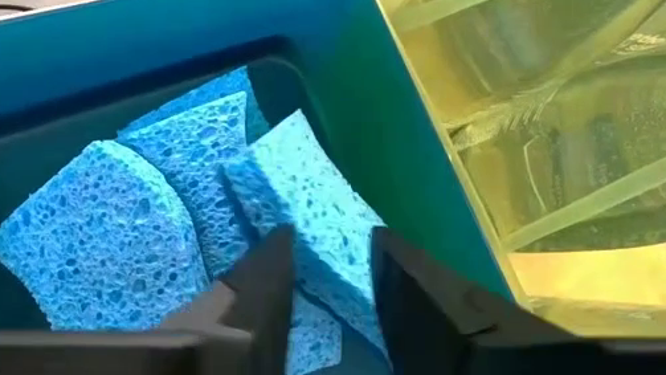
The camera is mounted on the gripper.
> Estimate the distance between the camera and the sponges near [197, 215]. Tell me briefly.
I'd say 14.4 cm.
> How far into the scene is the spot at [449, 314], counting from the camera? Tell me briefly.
Roughly 6.6 cm.
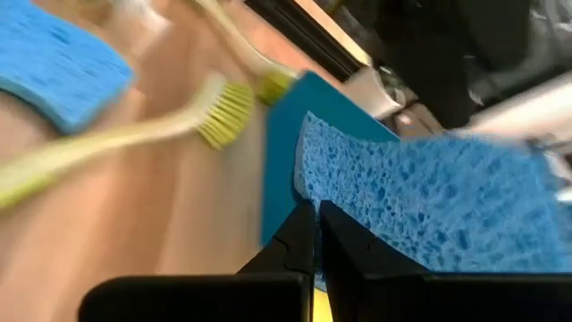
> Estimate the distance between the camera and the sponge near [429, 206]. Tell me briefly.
I'd say 13.6 cm.
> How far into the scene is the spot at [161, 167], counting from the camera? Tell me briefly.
Roughly 21.0 cm.
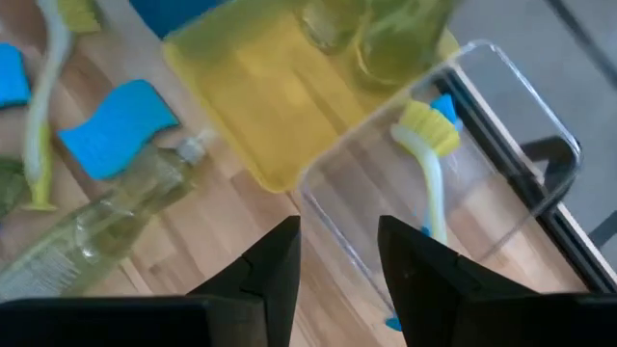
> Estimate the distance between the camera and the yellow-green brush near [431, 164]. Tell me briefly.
I'd say 28.7 cm.
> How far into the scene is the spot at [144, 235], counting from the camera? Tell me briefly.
Roughly 32.9 cm.
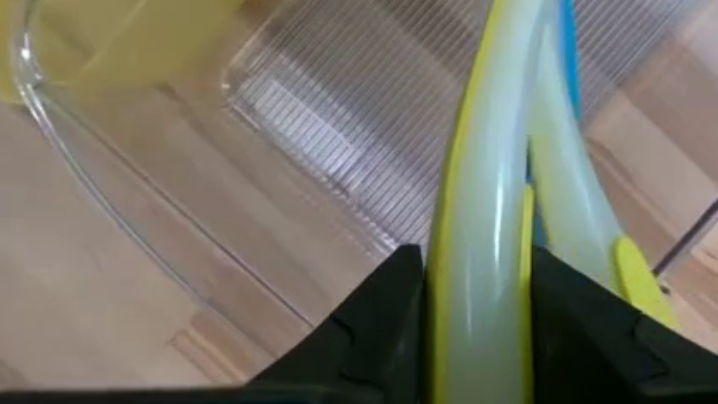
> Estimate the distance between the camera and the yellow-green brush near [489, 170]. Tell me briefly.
I'd say 8.6 cm.
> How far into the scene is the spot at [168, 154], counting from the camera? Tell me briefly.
Roughly 23.7 cm.
